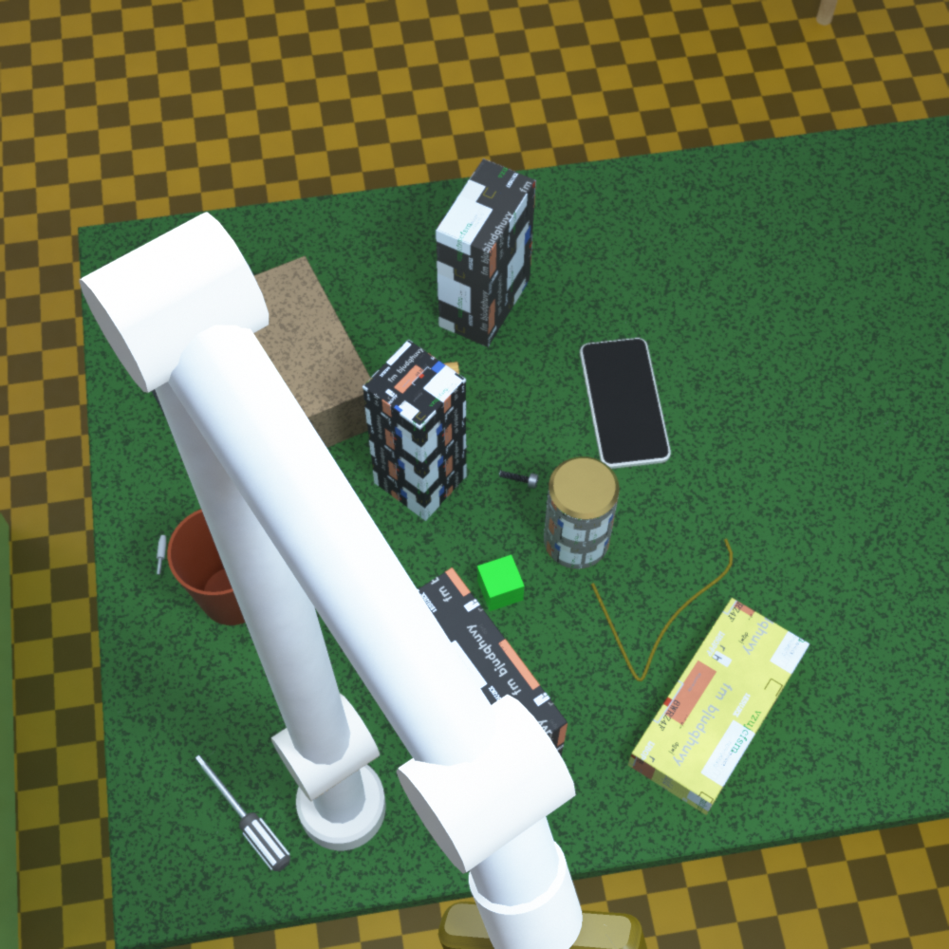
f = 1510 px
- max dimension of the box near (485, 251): 0.2 meters
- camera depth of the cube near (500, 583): 1.5 meters
